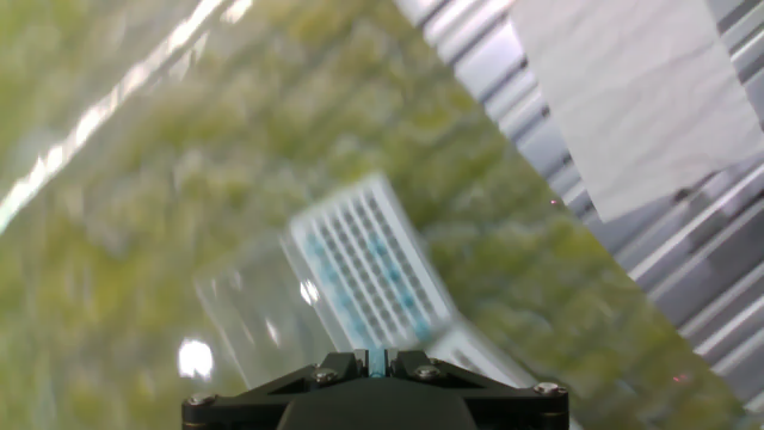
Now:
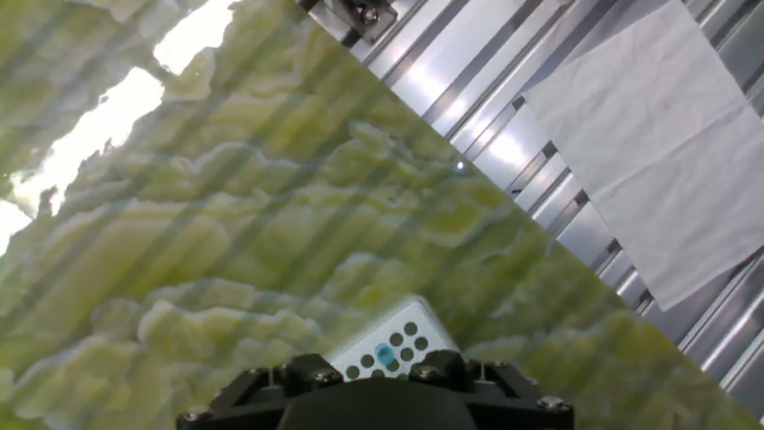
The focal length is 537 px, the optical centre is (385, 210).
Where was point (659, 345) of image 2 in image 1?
[593, 250]
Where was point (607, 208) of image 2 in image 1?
[566, 124]
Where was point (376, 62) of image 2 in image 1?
out of view
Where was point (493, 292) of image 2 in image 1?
[453, 186]
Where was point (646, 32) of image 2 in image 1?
out of view
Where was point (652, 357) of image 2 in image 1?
[585, 258]
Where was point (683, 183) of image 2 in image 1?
[642, 109]
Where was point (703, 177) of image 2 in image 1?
[663, 105]
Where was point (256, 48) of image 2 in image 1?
out of view
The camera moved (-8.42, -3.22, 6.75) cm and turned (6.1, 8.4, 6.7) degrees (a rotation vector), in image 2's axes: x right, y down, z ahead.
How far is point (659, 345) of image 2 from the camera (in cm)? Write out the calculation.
Match in image 1: (593, 250)
Lens distortion: small
With the camera's turn undone = (593, 250) rotated by (-6.1, -8.4, -6.7) degrees = (515, 286)
Shift in x = 515 − 659 = -144 px
Pixels from centre = 515 − 385 = 130 px
Depth = (focal length × move right − pixels from centre × move ahead) ÷ shift = (537 × (-8.42) − 130 × 6.75) ÷ (-144) = (-4521.54 − 877.5) ÷ (-144) = -5399.04 ÷ (-144) = 37.5 cm
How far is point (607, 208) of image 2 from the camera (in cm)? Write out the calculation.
Match in image 1: (566, 124)
Lens distortion: small
With the camera's turn undone = (566, 124) rotated by (-6.1, -8.4, -6.7) degrees = (473, 169)
Shift in x = 473 − 607 = -134 px
Pixels from centre = 473 − 385 = 88 px
Depth = (focal length × move right − pixels from centre × move ahead) ÷ shift = (537 × (-8.42) − 88 × 6.75) ÷ (-134) = (-4521.54 − 594) ÷ (-134) = -5115.54 ÷ (-134) = 38.2 cm
